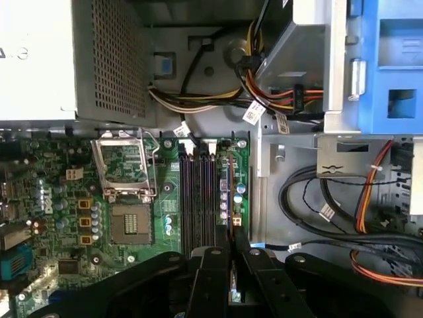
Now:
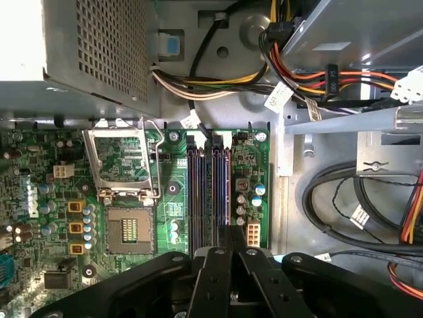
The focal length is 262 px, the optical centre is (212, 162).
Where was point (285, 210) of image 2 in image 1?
[264, 206]
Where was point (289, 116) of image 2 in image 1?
[265, 126]
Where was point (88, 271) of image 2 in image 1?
[95, 259]
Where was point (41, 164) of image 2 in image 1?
[55, 168]
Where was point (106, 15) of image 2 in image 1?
[112, 59]
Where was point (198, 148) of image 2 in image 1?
[188, 154]
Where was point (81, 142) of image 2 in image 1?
[89, 149]
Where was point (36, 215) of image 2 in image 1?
[51, 211]
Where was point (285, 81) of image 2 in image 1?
[258, 100]
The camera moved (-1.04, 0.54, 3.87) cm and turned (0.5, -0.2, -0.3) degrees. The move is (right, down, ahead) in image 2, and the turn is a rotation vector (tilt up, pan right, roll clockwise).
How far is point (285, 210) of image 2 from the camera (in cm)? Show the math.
Same point in image 1: (264, 206)
Lens distortion: small
Without the rotation = (264, 206) rotated by (-0.5, 0.2, 0.3) degrees = (265, 209)
Shift in x = 265 - 285 = -20 px
Pixels from centre = 265 - 212 = 53 px
Depth = (focal length · move right - pixels from centre · move ahead) / shift = (262 · (-1.04) - 53 · 3.87) / (-20) = (-272.48 - 205.11) / (-20) = -477.59 / (-20) = 23.9 cm
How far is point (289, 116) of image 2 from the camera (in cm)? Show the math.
Same point in image 1: (265, 126)
Lens distortion: small
Without the rotation = (265, 126) rotated by (-0.5, 0.2, 0.3) degrees = (266, 129)
Shift in x = 266 - 289 = -23 px
Pixels from centre = 266 - 212 = 54 px
Depth = (focal length · move right - pixels from centre · move ahead) / shift = (262 · (-1.04) - 54 · 3.87) / (-23) = (-272.48 - 208.98) / (-23) = -481.46 / (-23) = 20.9 cm
